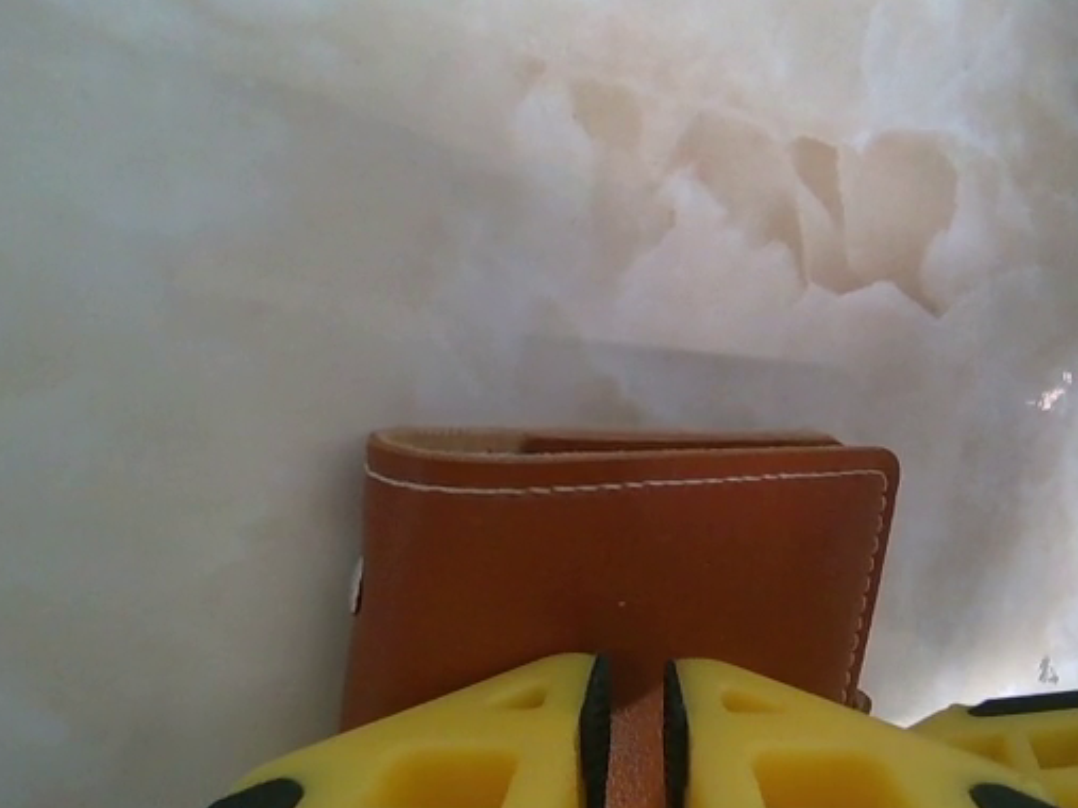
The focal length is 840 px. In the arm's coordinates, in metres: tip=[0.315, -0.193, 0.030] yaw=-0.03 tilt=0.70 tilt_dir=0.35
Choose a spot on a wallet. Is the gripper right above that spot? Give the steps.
Wallet: pixel (517, 549)
Spot straight below the gripper: (622, 687)
Gap right in the image ≈ -0.013 m
Gap up in the image ≈ 0.020 m
Image right, in the arm's axes = (cos(yaw), sin(yaw)) = (cos(-0.03), sin(-0.03)) = (1.000, -0.030)
Image up, in the arm's axes = (-sin(yaw), cos(yaw)) = (0.030, 1.000)
Move = gap right × image right + gap up × image up = -0.013 × (1.000, -0.030) + 0.020 × (0.030, 1.000) = (-0.012, 0.020) m
New position = tip + move = (0.315, -0.193) + (-0.012, 0.020) = (0.303, -0.173) m
Length of the move = √((-0.012)² + 0.020²) = 0.023 m
Lined up (within 0.02 m)? 0.023 ≥ 0.02, so no
